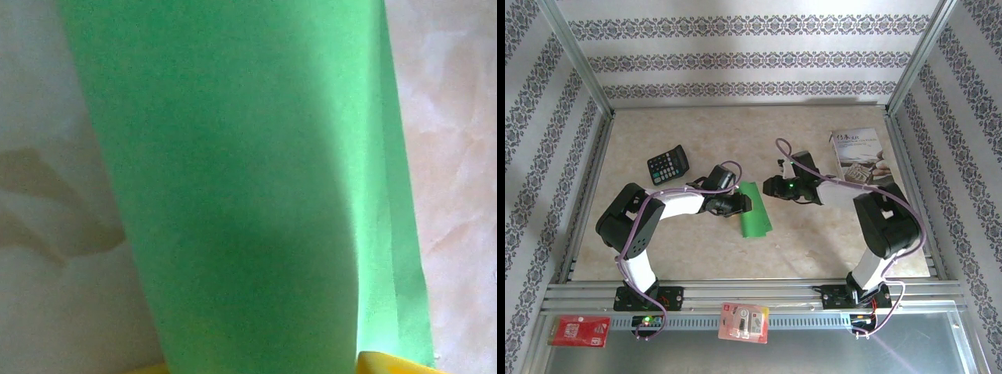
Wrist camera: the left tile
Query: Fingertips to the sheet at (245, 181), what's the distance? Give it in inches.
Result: 1.9 in
